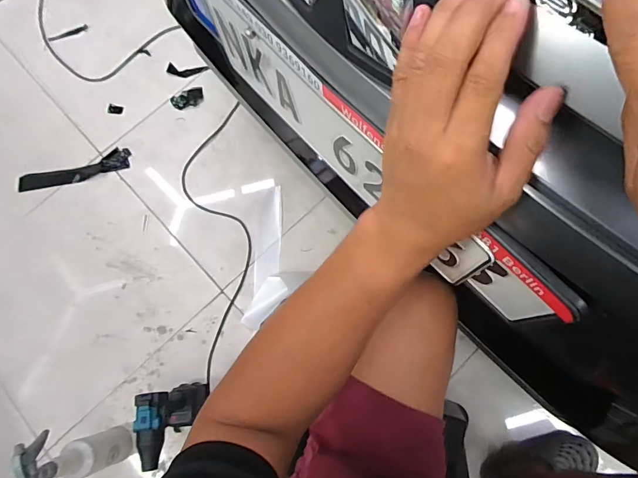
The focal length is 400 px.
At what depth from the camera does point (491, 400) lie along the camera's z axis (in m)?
0.969

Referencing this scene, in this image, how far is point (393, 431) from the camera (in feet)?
1.518

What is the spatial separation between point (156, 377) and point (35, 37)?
117.2 cm

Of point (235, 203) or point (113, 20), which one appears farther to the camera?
point (113, 20)

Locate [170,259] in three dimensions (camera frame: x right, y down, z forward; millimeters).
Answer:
(-432, 62, 1200)

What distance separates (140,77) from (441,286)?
1.283 metres

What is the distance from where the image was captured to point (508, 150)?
216mm

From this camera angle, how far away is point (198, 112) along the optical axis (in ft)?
4.273

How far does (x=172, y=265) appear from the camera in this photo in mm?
1197

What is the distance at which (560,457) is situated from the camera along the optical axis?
2.860 ft

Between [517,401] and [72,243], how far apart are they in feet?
4.632

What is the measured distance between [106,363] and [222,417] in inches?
40.15

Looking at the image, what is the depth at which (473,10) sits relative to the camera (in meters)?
0.196

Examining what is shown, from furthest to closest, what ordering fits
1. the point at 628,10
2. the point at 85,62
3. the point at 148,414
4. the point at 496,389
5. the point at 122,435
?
the point at 85,62, the point at 122,435, the point at 496,389, the point at 148,414, the point at 628,10

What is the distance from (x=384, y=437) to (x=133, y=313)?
96.4 centimetres

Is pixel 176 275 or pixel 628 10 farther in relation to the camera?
pixel 176 275

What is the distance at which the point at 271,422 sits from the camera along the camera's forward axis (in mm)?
313

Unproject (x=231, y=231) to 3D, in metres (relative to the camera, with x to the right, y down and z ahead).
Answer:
(-0.249, -0.022, 1.172)

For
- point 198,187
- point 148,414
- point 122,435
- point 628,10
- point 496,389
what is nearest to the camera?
point 628,10

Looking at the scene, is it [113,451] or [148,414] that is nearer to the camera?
[148,414]

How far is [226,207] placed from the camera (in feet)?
3.891

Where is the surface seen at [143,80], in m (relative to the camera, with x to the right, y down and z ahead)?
(-0.568, -0.514, 1.357)

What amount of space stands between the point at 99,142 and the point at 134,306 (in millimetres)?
523
